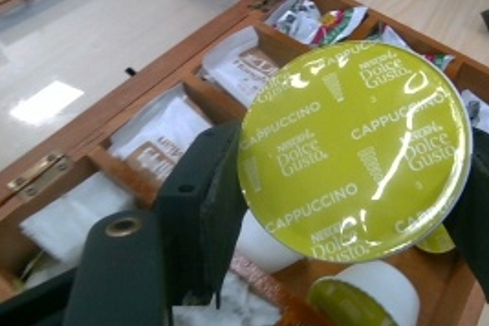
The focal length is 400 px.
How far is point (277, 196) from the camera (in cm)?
8.8
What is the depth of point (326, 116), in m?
0.089
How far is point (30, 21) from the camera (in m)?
0.304
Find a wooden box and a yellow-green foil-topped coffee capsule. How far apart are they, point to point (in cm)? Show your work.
Wooden box: at (125, 44), depth ≈ 30.5 cm
Yellow-green foil-topped coffee capsule: at (354, 154), depth ≈ 8.5 cm
Difference across the image ≈ 16.3 cm
Depth difference = 30.5 − 8.5 = 22.0 cm
Straight-line distance = √(difference across the image² + depth difference²) = √(16.3² + 22.0²) = 27.4 cm
